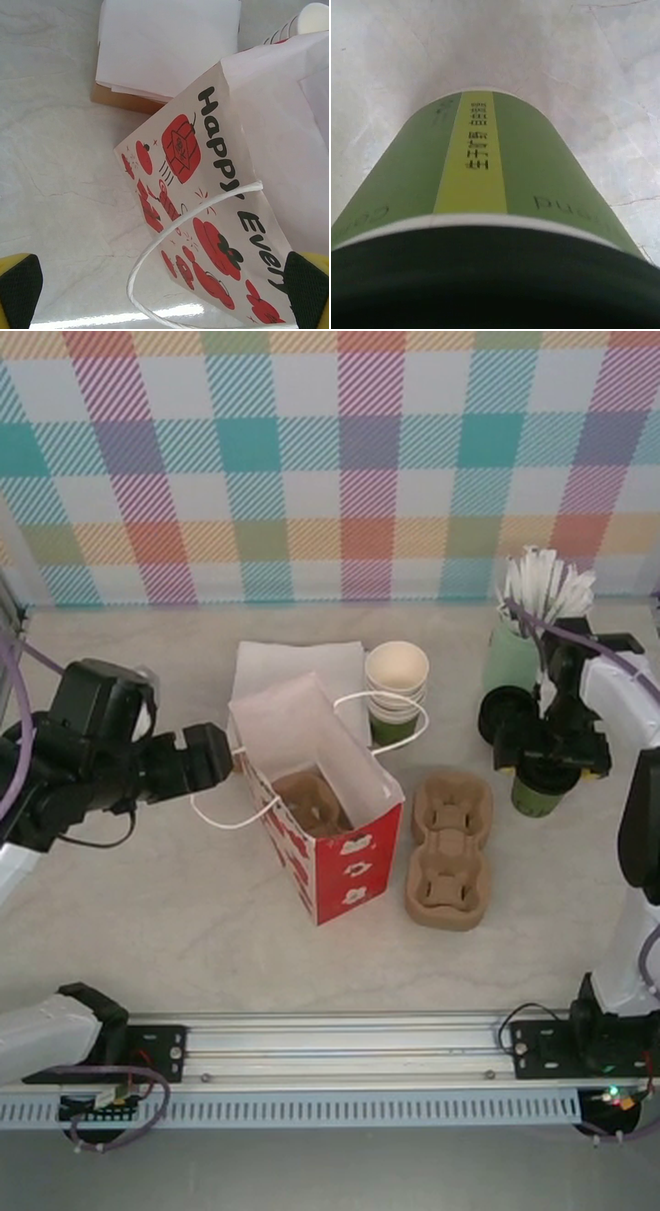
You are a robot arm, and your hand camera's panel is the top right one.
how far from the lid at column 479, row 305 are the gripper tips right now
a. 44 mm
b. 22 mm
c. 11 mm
a.
